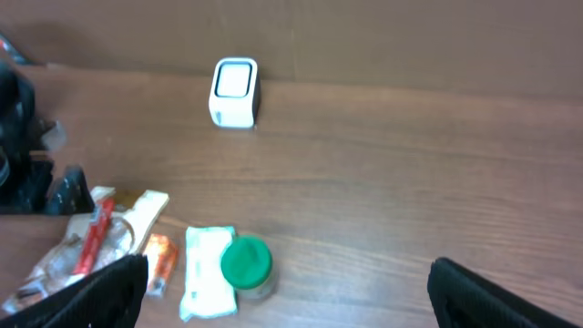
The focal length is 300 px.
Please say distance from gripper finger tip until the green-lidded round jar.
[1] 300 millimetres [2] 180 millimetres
[1] 300 millimetres
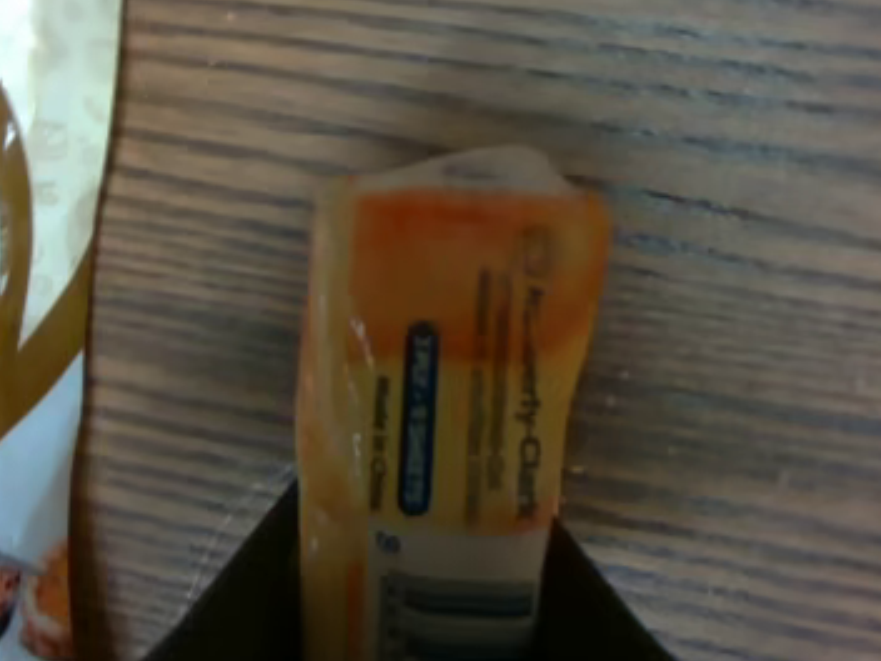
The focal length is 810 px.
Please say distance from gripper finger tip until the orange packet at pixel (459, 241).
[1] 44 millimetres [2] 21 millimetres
[1] 44 millimetres
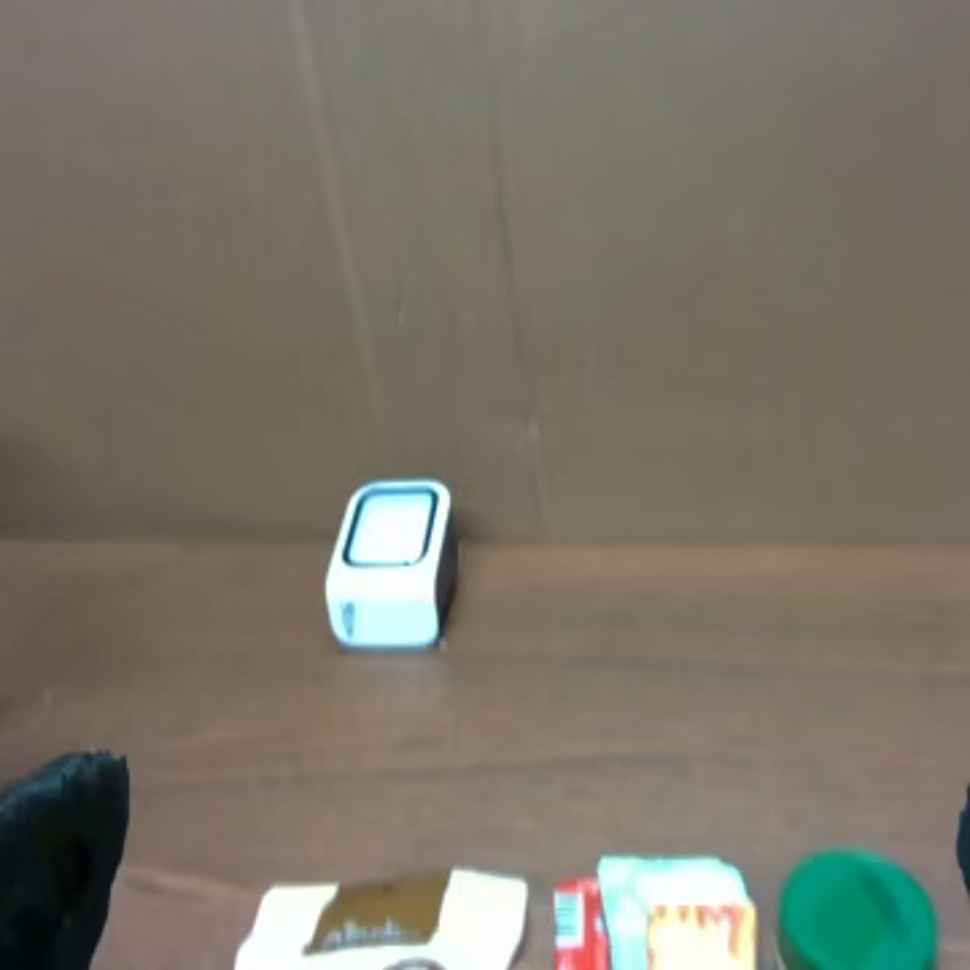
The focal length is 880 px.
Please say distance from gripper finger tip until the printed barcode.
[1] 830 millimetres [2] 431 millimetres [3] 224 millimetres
[2] 431 millimetres
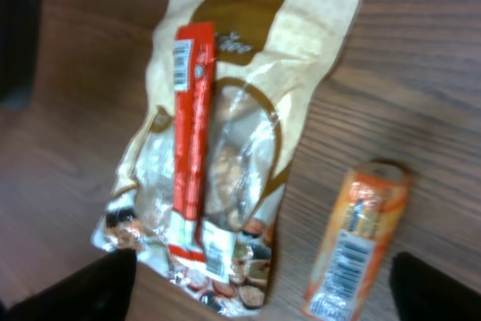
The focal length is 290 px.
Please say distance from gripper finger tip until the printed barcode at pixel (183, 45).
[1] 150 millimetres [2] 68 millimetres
[1] 150 millimetres
